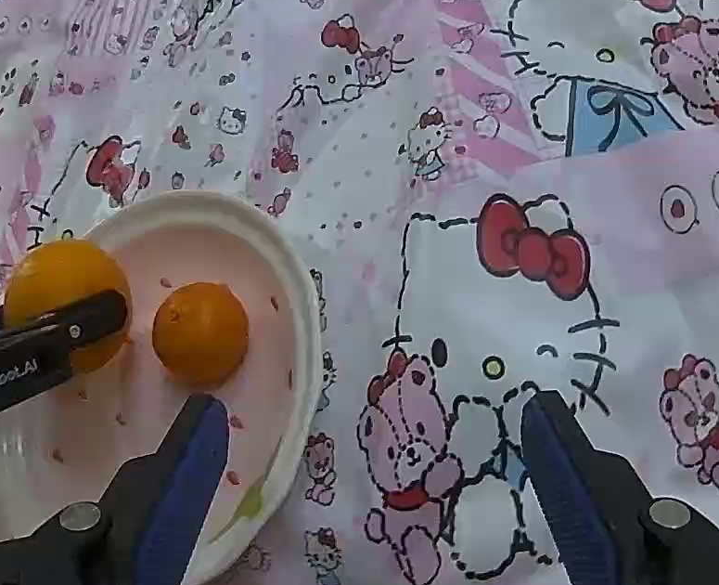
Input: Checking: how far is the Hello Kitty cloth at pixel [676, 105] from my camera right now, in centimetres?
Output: Looking through the camera, the Hello Kitty cloth at pixel [676, 105] is about 19.7cm away.
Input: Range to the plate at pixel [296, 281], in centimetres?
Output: The distance from the camera to the plate at pixel [296, 281] is 22.9cm.
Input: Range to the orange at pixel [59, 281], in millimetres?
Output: The orange at pixel [59, 281] lies at roughly 233mm from the camera.
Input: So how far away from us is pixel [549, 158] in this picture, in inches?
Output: From where the picture was taken, pixel [549, 158] is about 8.3in away.
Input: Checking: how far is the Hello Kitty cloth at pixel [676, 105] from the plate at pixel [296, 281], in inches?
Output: The distance separating the Hello Kitty cloth at pixel [676, 105] and the plate at pixel [296, 281] is roughly 6.8in.
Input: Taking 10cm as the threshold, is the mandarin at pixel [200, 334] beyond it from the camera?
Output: yep
